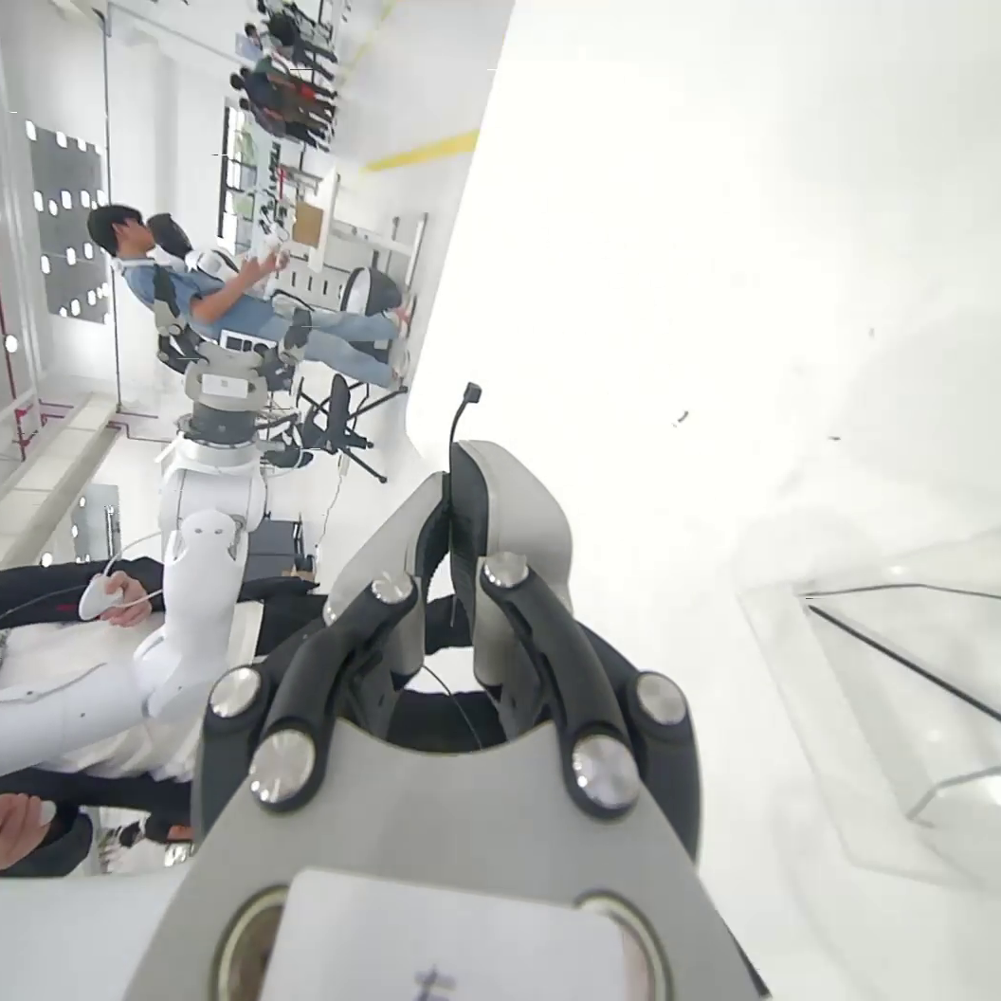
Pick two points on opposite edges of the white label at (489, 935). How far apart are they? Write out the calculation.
Real size ≈ 3.5 cm
Edge pixels: (278, 935), (620, 935)
Size in the image = 620 - 278 = 342 px
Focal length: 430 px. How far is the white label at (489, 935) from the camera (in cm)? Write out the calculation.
Distance from the camera = focal length × real size / size in the image = 430 × 3.5 / 342 = 4.4 cm
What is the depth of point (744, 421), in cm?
22.8
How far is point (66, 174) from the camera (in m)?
5.200
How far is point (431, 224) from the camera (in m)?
2.593
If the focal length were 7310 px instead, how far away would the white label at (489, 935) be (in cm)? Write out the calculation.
Distance from the camera = focal length × real size / size in the image = 7310 × 3.5 / 342 = 74.8 cm
